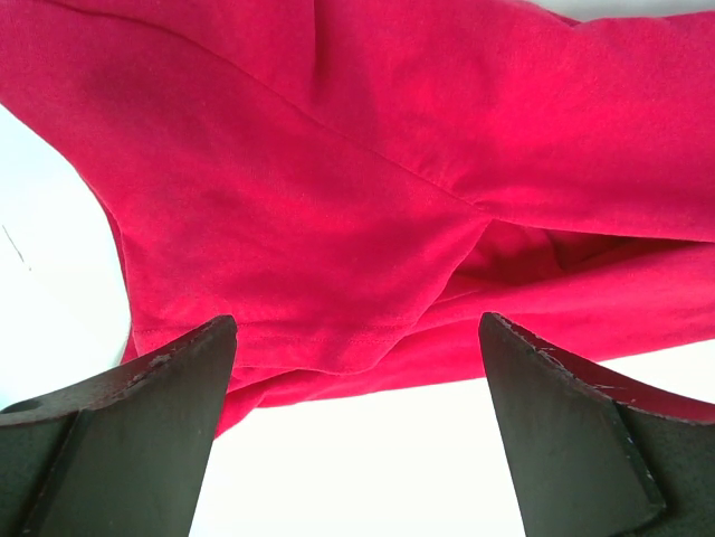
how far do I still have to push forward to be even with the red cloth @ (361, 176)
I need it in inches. 2.3
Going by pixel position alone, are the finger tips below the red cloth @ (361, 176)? yes
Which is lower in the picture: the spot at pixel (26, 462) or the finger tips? the spot at pixel (26, 462)
